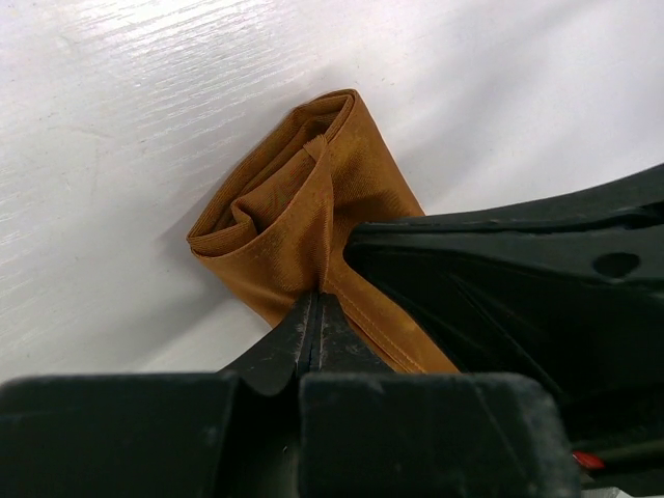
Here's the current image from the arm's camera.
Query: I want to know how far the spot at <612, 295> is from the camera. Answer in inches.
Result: 3 in
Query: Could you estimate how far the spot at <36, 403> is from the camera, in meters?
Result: 0.03 m
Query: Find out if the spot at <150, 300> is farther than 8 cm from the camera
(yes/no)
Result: yes
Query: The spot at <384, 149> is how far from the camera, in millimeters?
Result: 154 mm
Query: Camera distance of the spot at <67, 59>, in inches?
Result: 4 in
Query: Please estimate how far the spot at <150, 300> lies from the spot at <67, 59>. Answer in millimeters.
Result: 80 mm
